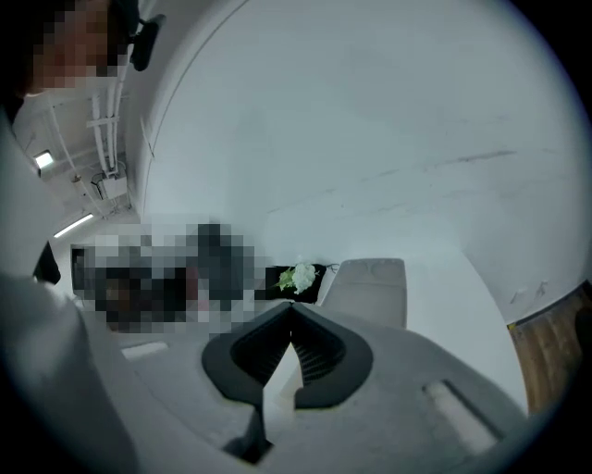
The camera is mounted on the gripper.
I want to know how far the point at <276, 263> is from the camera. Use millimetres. ~776 millimetres
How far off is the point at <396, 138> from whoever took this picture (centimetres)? ~30.8 centimetres
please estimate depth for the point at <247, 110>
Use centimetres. ~44.4 centimetres
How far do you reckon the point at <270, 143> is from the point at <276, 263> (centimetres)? ~59.2 centimetres
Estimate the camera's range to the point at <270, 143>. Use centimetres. ~48.4 centimetres
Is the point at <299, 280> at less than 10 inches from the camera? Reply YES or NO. NO
